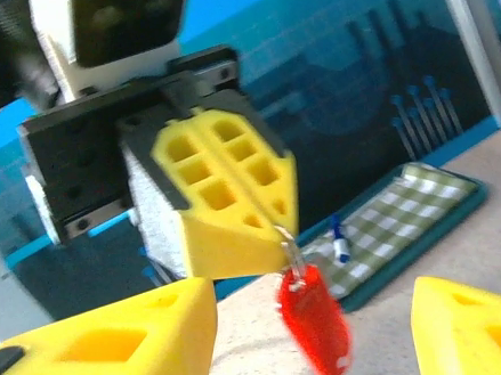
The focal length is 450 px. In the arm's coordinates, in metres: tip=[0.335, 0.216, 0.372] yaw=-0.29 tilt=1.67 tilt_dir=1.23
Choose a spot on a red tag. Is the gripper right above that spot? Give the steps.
Red tag: at (313, 317)
Spot straight below the gripper: below the image
Error right in the image ≈ -0.021 m
Error up in the image ≈ 0.048 m
Image right, in the arm's axes = (cos(yaw), sin(yaw)) = (cos(-0.29), sin(-0.29)) = (0.958, -0.286)
Image up, in the arm's axes = (-sin(yaw), cos(yaw)) = (0.286, 0.958)
Move = error right × image right + error up × image up = -0.021 × (0.958, -0.286) + 0.048 × (0.286, 0.958) = (-0.006, 0.052) m
Goal = tip + move = (0.335, 0.216) + (-0.006, 0.052) = (0.329, 0.268) m
Distance to move = √((-0.006)² + 0.052²) = 0.052 m
Lined up (within 0.02 m)? 0.052 ≥ 0.02, so no
